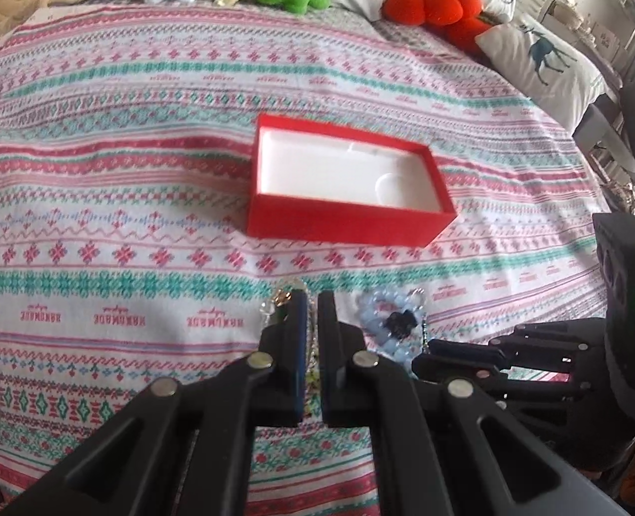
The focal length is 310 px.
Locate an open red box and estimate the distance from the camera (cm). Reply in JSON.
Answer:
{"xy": [349, 213], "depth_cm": 23.4}

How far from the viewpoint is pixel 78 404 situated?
0.141 meters

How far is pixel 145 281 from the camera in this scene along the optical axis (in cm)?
18.7

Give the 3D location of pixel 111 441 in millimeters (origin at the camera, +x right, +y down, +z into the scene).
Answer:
(-45, 43, 48)

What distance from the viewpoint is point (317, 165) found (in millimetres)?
262

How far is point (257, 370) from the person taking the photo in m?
0.076

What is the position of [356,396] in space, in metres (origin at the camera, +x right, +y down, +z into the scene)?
(0.010, 0.035, 0.072)

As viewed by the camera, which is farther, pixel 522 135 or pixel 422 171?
pixel 522 135

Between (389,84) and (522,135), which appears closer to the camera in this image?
(389,84)

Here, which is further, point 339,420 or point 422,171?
point 422,171

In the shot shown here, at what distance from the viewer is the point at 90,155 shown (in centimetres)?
22.3

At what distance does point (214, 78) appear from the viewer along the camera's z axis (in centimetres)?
32.5

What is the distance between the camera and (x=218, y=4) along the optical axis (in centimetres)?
43.1

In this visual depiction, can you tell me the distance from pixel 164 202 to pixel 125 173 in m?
0.051

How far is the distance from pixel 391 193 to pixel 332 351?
21.9 cm

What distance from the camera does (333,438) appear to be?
0.187 m

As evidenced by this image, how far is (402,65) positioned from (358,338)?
1.678 feet

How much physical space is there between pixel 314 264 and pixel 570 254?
1.385 feet
